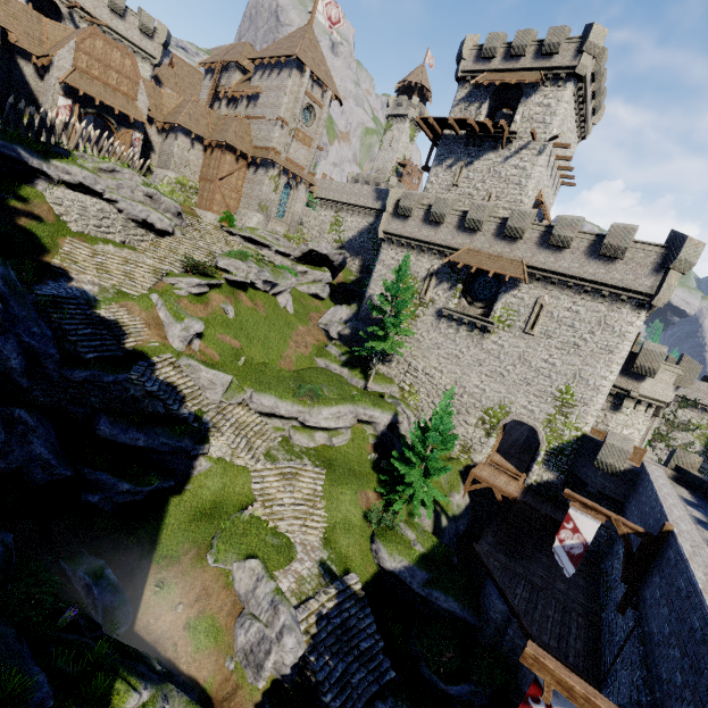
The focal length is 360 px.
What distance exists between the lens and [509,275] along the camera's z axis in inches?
1000

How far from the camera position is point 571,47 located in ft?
93.3

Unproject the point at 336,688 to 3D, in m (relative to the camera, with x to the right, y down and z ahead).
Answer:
(-0.65, 12.49, 13.62)

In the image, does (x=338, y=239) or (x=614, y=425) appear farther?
(x=338, y=239)

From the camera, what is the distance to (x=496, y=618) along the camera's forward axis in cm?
1737

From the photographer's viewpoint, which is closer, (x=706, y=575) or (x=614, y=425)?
(x=706, y=575)

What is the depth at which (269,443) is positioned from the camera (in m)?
22.2

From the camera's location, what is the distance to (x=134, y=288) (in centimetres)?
2200

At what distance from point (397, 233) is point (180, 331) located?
18900 millimetres

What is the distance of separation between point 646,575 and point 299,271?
33326mm

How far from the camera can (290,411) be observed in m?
23.0

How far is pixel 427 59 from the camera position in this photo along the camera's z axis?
7185cm

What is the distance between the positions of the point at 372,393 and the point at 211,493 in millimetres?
13938

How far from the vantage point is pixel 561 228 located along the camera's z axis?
23605mm

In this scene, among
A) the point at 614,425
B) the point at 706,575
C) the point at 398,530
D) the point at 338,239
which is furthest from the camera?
the point at 338,239

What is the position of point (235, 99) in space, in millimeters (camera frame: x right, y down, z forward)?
(-12465, -26802, 38170)

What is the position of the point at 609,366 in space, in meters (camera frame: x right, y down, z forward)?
(16.06, 0.78, 22.95)

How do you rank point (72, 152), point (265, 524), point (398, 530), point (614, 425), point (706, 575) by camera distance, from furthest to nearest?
point (614, 425) → point (72, 152) → point (398, 530) → point (265, 524) → point (706, 575)

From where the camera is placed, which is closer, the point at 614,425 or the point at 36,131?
the point at 36,131

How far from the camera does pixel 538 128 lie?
98.8 feet

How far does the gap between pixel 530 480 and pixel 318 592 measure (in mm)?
16704

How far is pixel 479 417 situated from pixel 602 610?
494 inches

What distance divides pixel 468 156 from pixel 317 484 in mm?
31103
